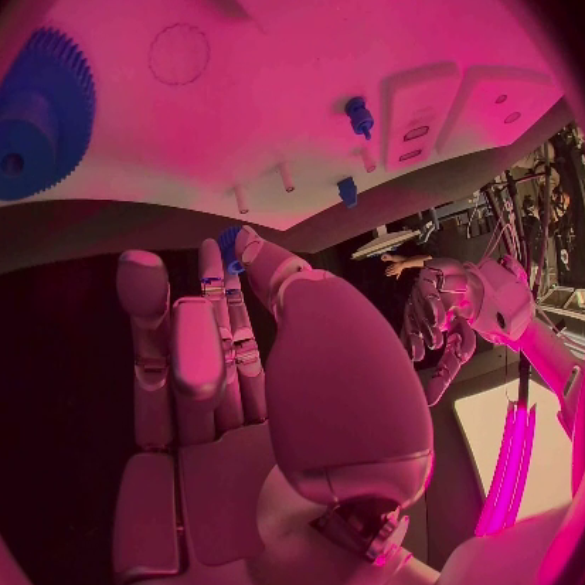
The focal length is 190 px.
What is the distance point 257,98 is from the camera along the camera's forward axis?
0.076 meters

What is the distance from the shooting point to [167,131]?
6.8cm

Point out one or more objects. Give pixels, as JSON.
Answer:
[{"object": "bright pink strip", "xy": [510, 468]}]

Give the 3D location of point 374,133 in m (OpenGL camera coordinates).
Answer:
(0.066, 0.100, -0.126)

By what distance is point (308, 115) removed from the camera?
0.097 meters

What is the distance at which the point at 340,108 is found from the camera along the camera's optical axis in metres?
0.097

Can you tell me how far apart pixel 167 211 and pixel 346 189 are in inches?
6.97

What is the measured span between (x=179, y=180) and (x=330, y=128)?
0.105 m

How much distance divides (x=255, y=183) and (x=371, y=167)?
101mm

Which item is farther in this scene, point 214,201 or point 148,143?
point 214,201

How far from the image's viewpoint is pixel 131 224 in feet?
0.397

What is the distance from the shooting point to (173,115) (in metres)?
0.063

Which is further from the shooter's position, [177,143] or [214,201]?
[214,201]

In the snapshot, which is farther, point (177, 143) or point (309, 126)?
point (309, 126)

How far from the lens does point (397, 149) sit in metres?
0.141

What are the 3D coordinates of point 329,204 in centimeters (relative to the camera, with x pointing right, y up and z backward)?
(5.3, 9.9, -25.8)

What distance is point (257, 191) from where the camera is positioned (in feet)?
0.533

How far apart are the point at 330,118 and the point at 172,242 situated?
0.192 metres
